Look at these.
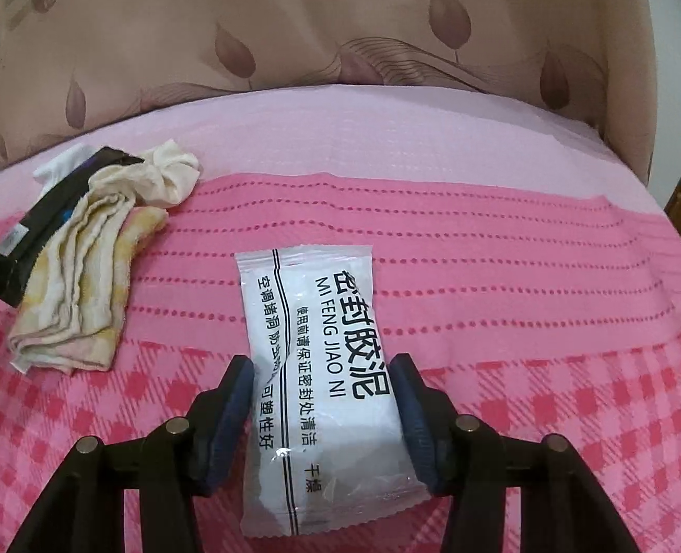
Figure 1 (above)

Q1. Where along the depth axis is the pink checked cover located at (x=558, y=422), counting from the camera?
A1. 10.4 cm

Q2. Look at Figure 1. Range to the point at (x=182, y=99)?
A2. 35.6 cm

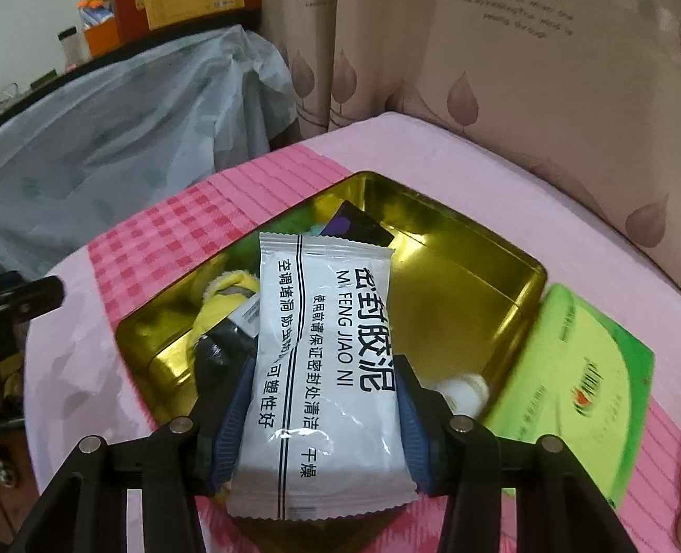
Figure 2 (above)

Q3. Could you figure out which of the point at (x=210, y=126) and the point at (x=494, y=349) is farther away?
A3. The point at (x=210, y=126)

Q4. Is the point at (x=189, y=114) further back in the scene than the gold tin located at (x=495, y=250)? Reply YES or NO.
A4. YES

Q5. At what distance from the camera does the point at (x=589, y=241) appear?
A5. 30.2 cm

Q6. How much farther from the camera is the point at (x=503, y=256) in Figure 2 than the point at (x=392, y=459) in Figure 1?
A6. 15.3 cm

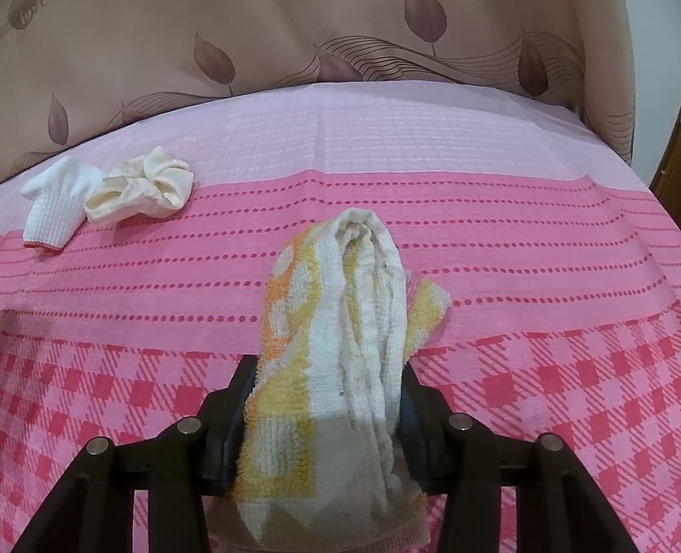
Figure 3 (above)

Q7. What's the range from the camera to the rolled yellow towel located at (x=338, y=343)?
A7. 8.9 cm

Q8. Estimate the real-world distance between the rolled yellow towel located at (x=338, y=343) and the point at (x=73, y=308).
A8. 17.6 cm

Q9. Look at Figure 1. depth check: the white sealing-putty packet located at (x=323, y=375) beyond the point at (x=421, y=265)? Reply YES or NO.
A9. NO

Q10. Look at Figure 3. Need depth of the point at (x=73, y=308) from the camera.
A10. 15.0 cm

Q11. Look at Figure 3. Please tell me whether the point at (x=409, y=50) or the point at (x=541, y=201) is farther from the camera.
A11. The point at (x=409, y=50)

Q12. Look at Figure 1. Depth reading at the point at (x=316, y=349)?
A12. 10.7 cm

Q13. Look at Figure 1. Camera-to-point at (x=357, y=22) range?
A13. 28.1 cm

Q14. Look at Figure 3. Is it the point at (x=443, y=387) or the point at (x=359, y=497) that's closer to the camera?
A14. The point at (x=359, y=497)

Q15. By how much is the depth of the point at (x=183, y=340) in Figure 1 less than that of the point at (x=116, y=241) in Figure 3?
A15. 5.0 cm

